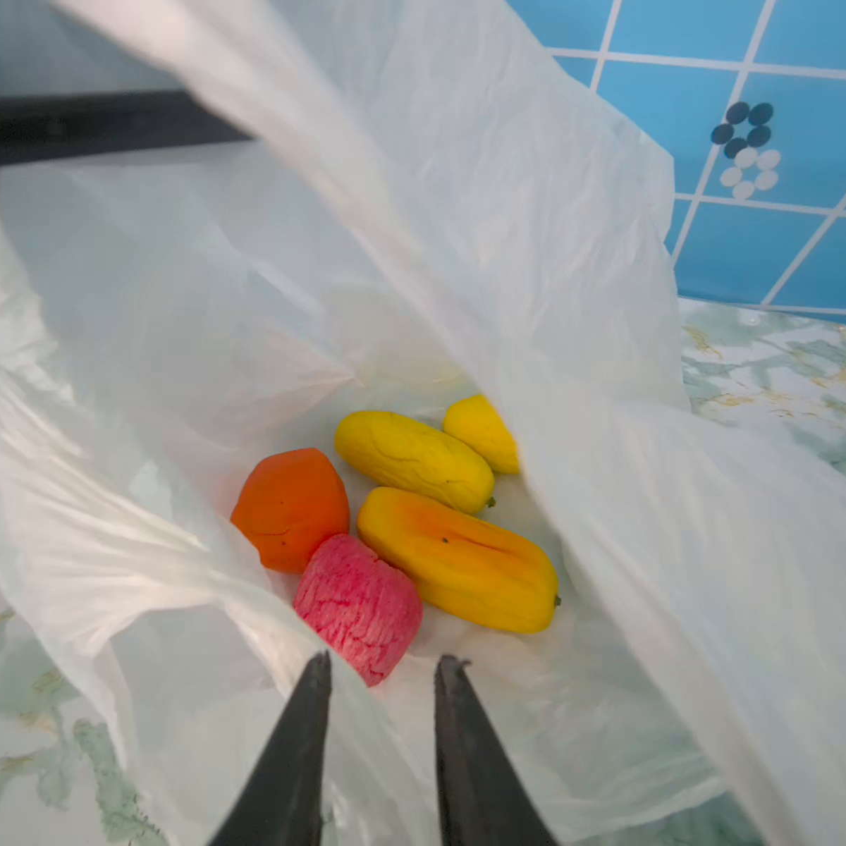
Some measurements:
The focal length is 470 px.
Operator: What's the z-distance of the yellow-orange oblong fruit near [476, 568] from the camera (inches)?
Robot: 10.2
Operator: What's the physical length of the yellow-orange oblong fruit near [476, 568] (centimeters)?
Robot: 11.8
